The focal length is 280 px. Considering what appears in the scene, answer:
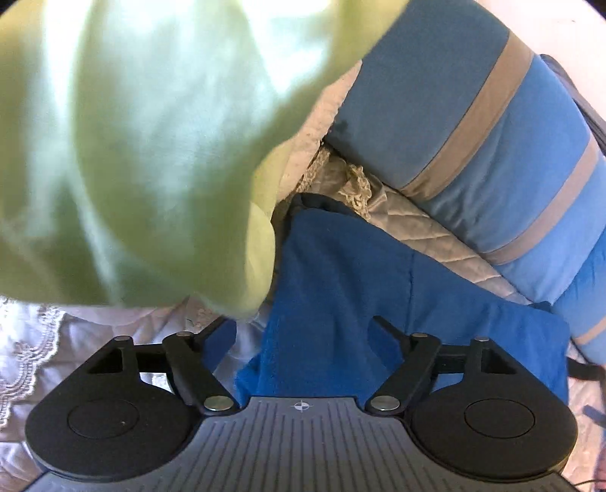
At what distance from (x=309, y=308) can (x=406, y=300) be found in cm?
10.3

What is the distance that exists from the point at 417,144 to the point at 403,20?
17.9 centimetres

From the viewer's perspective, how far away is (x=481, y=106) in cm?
27.7

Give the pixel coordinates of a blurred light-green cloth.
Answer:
(133,151)

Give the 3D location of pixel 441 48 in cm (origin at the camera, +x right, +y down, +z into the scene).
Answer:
(18.2, -26.5, 26.0)

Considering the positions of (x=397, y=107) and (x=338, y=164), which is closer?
(x=397, y=107)

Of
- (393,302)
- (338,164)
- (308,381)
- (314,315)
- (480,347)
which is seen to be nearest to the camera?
(480,347)

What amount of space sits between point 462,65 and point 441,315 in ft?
1.049

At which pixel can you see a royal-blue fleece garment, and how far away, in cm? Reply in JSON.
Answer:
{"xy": [341, 284], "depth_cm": 24.0}

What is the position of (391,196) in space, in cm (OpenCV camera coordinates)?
(14.4, -9.0, 43.3)

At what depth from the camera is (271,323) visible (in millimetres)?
204

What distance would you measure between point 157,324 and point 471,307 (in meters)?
0.343

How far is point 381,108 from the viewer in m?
0.326

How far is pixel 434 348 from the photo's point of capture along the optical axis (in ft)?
0.287

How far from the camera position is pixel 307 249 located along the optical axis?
24.7 cm

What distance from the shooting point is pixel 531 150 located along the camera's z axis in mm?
294

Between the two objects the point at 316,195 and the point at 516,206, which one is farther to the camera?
the point at 516,206

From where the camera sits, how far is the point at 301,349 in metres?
0.201

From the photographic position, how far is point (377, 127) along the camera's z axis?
34.4 centimetres
